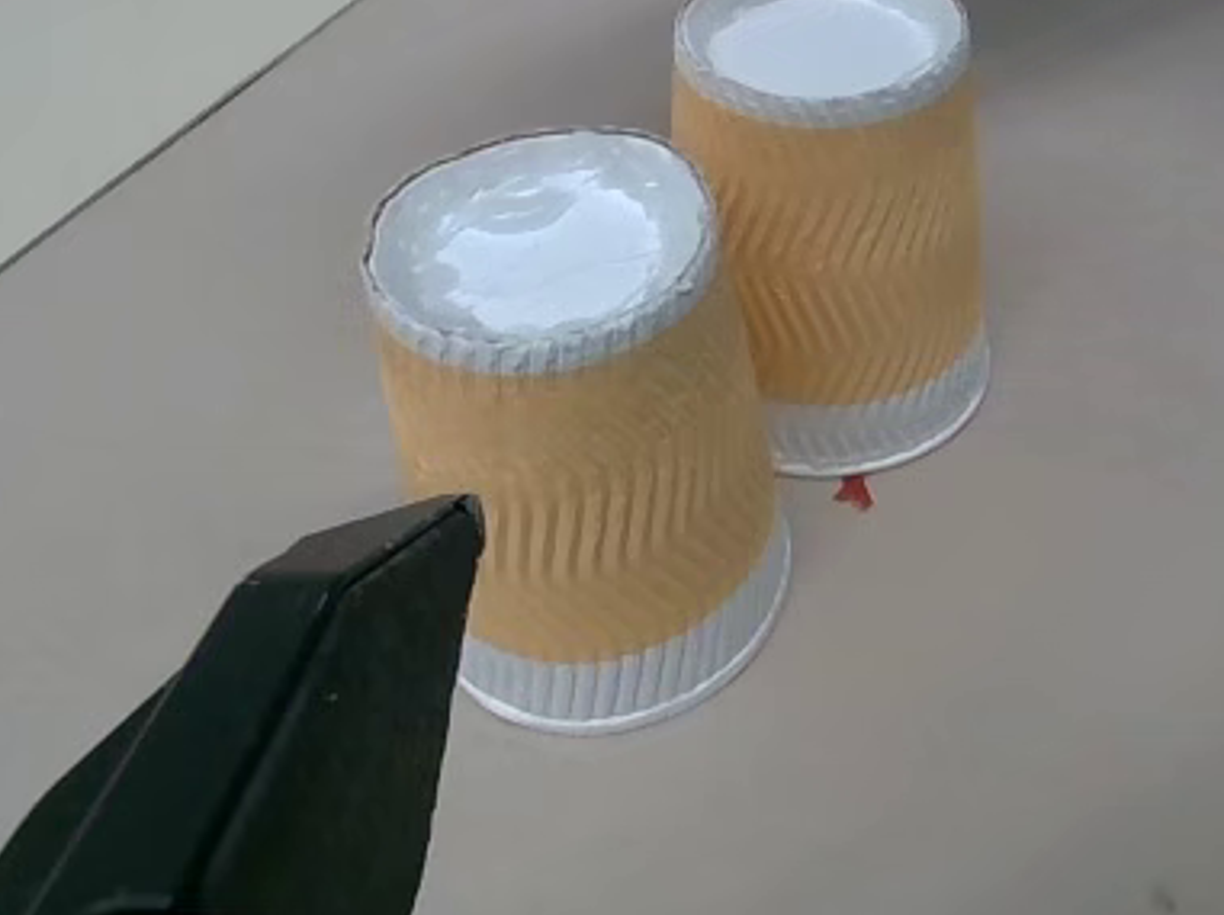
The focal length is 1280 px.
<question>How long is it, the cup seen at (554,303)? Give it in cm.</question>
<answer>Probably 10.5 cm.</answer>
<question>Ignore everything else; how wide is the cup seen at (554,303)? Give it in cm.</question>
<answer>About 5.8 cm, judging by the image.</answer>
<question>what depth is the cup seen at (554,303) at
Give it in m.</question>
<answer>The cup seen at (554,303) sits about 0.190 m away.</answer>
